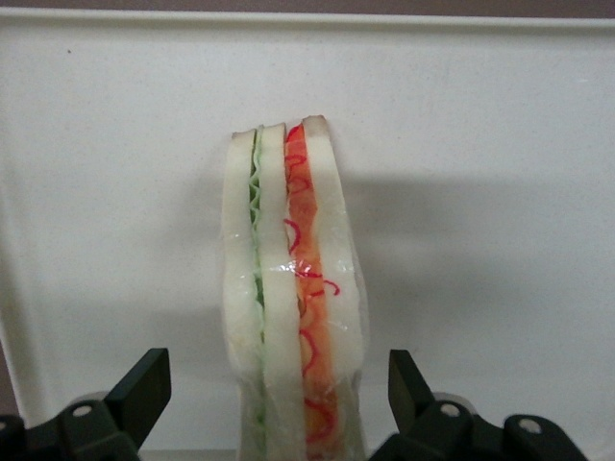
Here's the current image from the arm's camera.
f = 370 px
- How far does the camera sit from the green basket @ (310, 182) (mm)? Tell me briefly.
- I don't see a green basket.
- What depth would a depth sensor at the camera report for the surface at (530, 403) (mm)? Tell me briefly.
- 231mm.
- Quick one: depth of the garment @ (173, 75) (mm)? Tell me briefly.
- I'd need a view that shows the garment, and this one doesn't.
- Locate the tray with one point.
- (480, 191)
